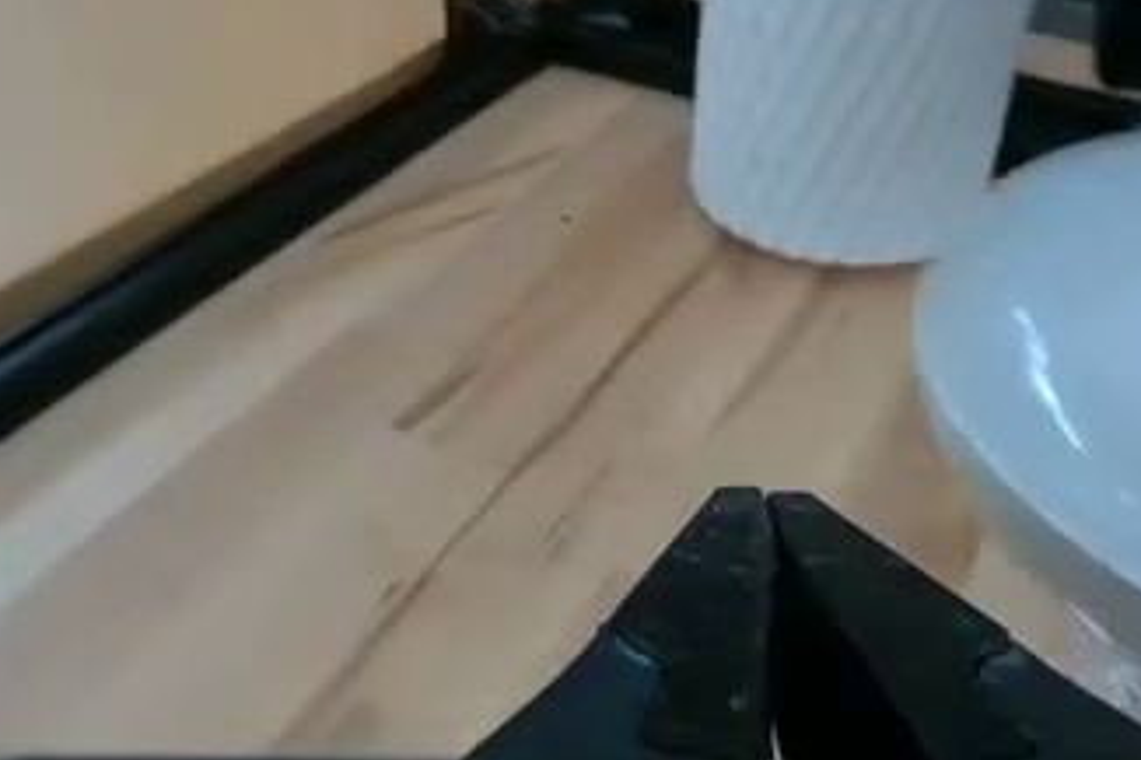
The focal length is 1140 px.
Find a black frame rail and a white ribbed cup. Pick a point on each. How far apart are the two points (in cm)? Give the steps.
Black frame rail: at (610, 29), depth ≈ 56.5 cm
White ribbed cup: at (862, 36), depth ≈ 37.0 cm
Offset across the image ≈ 10.2 cm
Depth offset = 56.5 - 37.0 = 19.5 cm
Total distance = √(offset across the image² + depth offset²) = √(10.2² + 19.5²) = 22.0 cm
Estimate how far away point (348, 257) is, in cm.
42.3
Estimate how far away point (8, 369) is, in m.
0.339
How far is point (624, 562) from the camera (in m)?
0.308
